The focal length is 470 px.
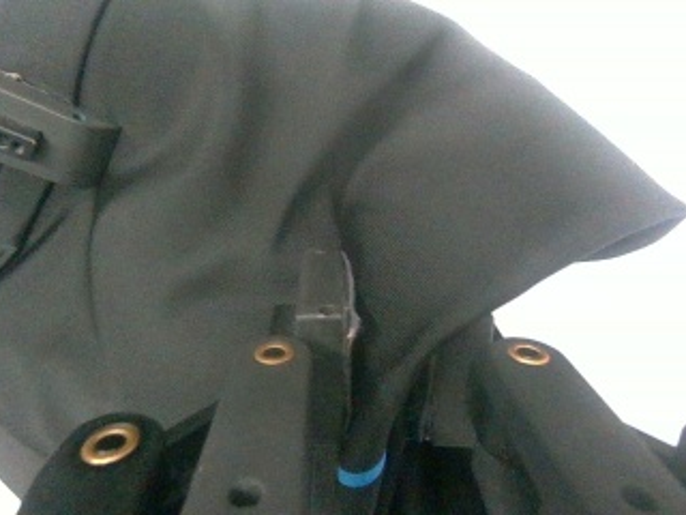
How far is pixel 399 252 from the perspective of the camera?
0.316ft

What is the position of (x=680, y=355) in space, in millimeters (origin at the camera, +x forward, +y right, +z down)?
(158, 112, 33)

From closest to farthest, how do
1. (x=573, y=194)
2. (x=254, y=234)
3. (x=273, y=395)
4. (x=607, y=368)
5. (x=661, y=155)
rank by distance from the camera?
(x=273, y=395) < (x=573, y=194) < (x=254, y=234) < (x=607, y=368) < (x=661, y=155)

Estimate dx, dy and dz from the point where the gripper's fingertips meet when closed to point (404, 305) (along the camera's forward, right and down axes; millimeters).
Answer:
(-21, 7, 3)

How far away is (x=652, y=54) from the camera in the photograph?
21.0 cm

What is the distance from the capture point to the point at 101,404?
0.415 feet

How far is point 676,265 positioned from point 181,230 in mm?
170

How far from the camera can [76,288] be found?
136mm

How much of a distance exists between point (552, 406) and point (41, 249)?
150 mm

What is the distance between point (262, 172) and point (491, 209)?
57 mm

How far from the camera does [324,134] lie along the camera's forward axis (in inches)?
4.35

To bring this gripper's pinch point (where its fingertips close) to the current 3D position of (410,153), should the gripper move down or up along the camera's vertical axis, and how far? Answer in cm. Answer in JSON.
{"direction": "up", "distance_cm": 2.9}

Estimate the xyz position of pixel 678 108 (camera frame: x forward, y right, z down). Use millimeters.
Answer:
(197, 139, -62)

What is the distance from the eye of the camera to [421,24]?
0.103m

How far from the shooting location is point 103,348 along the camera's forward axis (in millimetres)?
129

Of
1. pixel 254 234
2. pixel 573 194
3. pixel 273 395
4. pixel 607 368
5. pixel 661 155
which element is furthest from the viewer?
pixel 661 155

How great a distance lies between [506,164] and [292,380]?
6.2cm

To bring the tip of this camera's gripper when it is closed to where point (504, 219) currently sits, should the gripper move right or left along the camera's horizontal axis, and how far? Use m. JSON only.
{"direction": "right", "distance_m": 0.027}

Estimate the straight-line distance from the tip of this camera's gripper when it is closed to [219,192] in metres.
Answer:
0.045

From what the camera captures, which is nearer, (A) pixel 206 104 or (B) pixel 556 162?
(B) pixel 556 162

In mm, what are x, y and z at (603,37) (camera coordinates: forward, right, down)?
(217, 120, -101)

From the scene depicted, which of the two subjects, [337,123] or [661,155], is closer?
[337,123]

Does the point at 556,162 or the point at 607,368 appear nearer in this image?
the point at 556,162

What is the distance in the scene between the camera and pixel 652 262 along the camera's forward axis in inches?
6.77

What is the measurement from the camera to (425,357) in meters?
0.084

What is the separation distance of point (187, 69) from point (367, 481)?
109mm

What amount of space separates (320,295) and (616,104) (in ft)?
0.602
